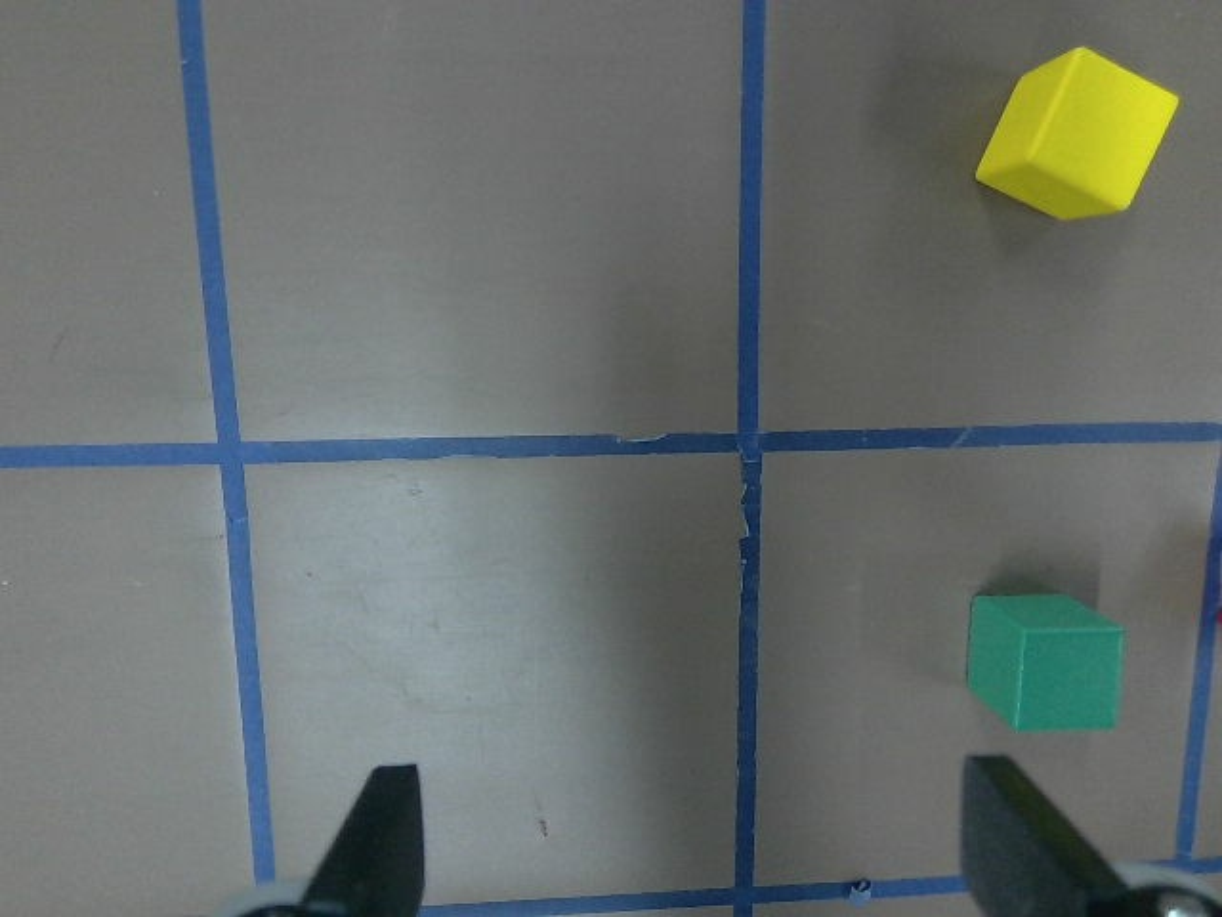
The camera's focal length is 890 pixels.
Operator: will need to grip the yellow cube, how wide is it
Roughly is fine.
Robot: 6 cm
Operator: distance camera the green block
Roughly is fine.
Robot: 40 cm
